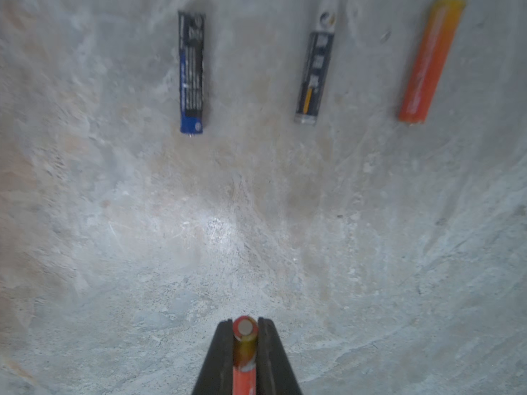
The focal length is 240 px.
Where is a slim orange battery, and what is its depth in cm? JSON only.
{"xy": [448, 6], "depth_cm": 9.2}
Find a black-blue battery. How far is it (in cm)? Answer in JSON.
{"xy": [191, 21], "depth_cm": 9.4}
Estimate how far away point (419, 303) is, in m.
0.156
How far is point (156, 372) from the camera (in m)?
0.175
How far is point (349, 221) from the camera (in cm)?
13.4
